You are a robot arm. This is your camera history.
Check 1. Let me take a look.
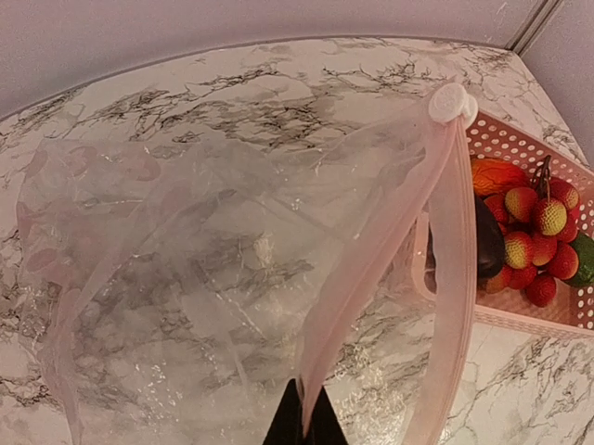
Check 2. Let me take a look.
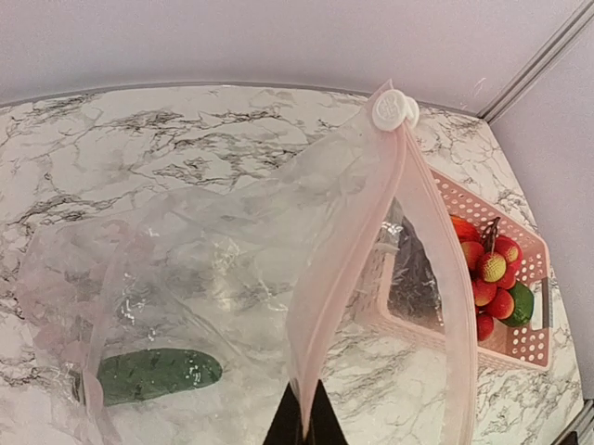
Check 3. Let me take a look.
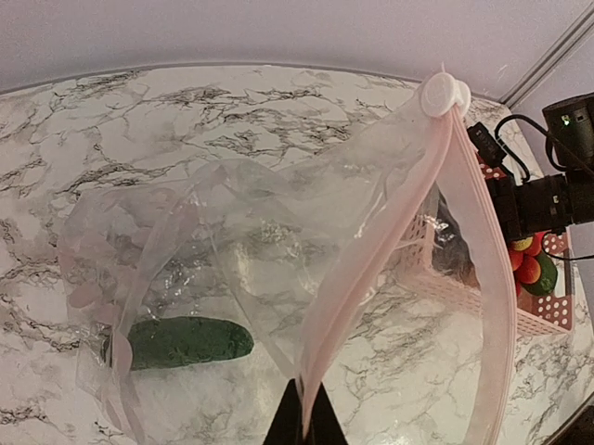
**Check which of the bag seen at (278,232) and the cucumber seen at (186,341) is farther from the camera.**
bag

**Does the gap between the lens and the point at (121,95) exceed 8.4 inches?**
Yep.

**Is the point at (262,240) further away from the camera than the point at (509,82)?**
Nope.

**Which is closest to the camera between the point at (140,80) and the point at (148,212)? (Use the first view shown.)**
point at (148,212)

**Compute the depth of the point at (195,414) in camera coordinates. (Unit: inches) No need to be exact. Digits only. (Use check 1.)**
9

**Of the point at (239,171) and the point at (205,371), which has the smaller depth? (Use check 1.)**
point at (205,371)

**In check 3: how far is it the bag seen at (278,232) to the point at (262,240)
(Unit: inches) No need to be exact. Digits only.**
1

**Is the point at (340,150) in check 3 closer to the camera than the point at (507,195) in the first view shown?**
Nope.

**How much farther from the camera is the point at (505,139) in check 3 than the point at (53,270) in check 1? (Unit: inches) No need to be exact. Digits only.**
12

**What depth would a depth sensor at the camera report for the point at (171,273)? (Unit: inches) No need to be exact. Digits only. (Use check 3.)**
12

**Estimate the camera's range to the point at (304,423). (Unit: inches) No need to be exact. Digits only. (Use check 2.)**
3

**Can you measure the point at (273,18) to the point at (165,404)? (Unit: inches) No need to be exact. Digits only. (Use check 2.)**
20

